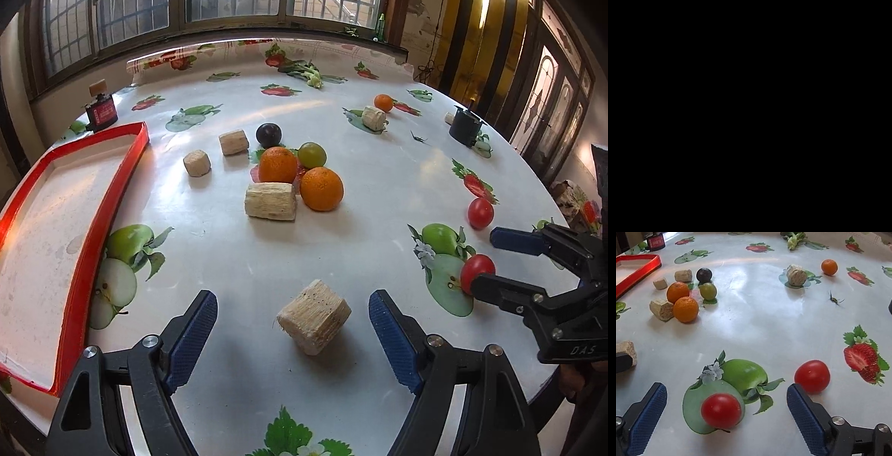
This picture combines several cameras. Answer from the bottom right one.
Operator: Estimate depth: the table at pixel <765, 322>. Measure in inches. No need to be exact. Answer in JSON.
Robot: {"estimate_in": 9}
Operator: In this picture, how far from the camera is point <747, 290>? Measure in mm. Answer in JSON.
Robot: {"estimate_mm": 279}
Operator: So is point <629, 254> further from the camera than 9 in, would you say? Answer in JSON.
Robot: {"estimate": true}
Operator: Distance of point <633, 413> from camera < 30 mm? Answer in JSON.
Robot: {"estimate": false}
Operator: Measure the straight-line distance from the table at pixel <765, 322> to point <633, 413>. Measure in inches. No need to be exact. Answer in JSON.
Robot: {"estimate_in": 7}
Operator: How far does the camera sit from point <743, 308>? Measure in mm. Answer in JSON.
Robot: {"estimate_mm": 247}
